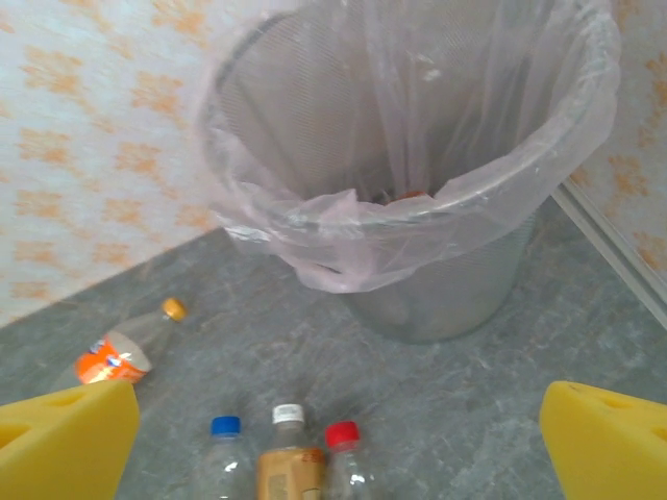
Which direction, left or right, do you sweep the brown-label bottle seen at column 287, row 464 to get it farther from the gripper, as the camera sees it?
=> left
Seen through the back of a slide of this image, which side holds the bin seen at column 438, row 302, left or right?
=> left
